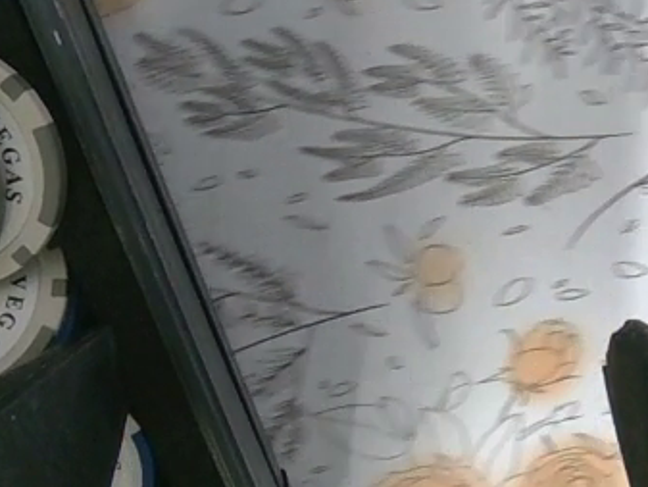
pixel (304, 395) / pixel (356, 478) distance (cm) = 2.7
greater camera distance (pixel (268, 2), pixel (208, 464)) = pixel (268, 2)
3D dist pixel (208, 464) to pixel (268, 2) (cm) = 9.7
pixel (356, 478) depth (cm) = 21.0
